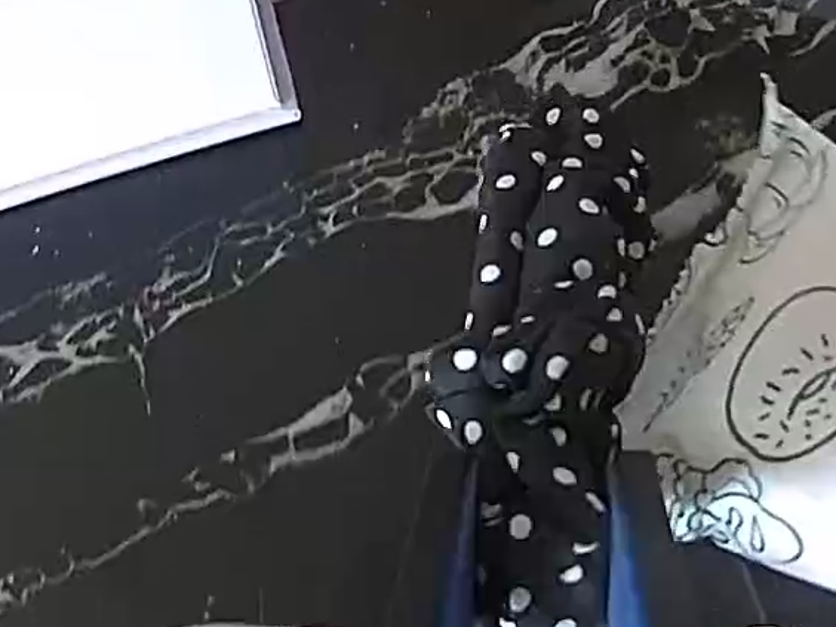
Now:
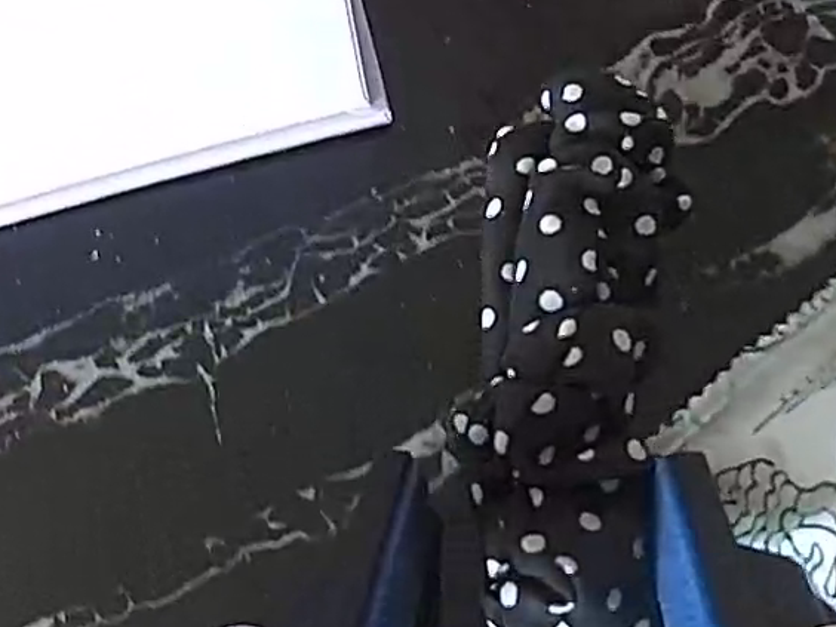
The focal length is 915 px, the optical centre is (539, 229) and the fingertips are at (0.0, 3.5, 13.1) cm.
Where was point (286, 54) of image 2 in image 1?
[205, 60]
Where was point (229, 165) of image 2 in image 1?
[155, 163]
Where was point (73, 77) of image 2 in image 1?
[11, 85]
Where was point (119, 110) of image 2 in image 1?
[57, 113]
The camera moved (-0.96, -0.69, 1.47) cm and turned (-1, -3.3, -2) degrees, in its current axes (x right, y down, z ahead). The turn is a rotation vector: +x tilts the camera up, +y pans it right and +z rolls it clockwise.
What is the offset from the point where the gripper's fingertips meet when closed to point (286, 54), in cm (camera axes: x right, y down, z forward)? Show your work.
In image 1: (205, 60)
Lens distortion: too large to triangulate
Depth ≈ 15.0 cm
Right of the camera ≈ -4.3 cm
Down from the camera ≈ -3.0 cm
Offset = (right, down, depth) - fingertips = (-4.3, -3.0, 15.0) - (0.0, 3.5, 13.1) = (-4.3, -6.5, 1.9) cm
Is that point where the fingertips would close? no
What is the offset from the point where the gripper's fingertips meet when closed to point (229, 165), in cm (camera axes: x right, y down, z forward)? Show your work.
In image 1: (155, 163)
Lens distortion: large, but it has little effect on this depth
Corrected for the turn = (155, 163) rotated by (1, 3.3, 2) degrees = (218, 136)
Parallax in y = 136 - 165 = -29 px
Pixels from centre = 136 - 229 = -93 px
Depth = (focal length * move down - pixels from centre * move ahead) / parallax = (915 * (-0.69) - (-93) * 1.47) / (-29) = (-631.35 - (-136.71)) / (-29) = -494.64 / (-29) = 17.1 cm
Right of the camera ≈ -6.0 cm
Down from the camera ≈ -1.2 cm
Offset = (right, down, depth) - fingertips = (-6.0, -1.2, 17.1) - (0.0, 3.5, 13.1) = (-6.0, -4.7, 4.0) cm
Is that point where the fingertips would close? no
